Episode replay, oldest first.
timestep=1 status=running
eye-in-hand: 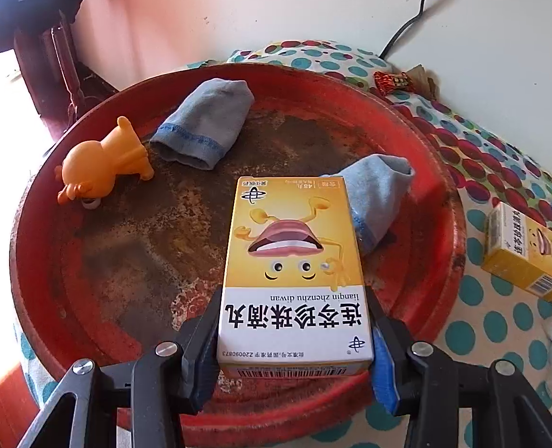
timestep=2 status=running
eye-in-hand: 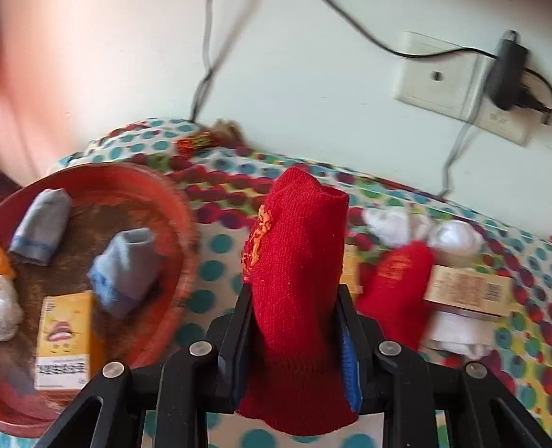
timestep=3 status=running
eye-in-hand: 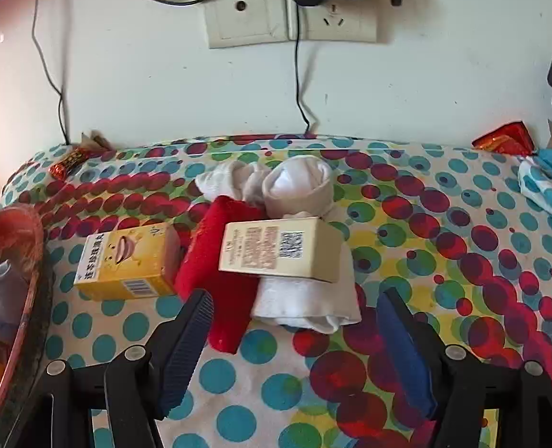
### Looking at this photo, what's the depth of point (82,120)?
About 35.2 centimeters.

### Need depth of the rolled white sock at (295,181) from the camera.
About 21.5 centimeters.

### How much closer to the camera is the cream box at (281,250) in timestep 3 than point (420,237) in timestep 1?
4.9 centimeters.

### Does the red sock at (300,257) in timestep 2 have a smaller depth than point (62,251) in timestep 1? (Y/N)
Y.

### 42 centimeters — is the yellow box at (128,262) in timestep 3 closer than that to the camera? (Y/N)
Y.

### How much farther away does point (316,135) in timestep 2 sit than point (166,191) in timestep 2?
About 8.3 centimeters.

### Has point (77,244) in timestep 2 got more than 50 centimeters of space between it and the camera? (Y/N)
N.

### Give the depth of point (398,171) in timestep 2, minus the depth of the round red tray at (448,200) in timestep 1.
18.7 centimeters.

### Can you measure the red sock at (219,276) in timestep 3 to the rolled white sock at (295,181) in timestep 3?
About 9.0 centimeters.

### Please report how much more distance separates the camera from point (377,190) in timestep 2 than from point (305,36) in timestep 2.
About 6.3 centimeters.

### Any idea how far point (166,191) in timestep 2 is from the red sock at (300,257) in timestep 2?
About 23.8 centimeters.

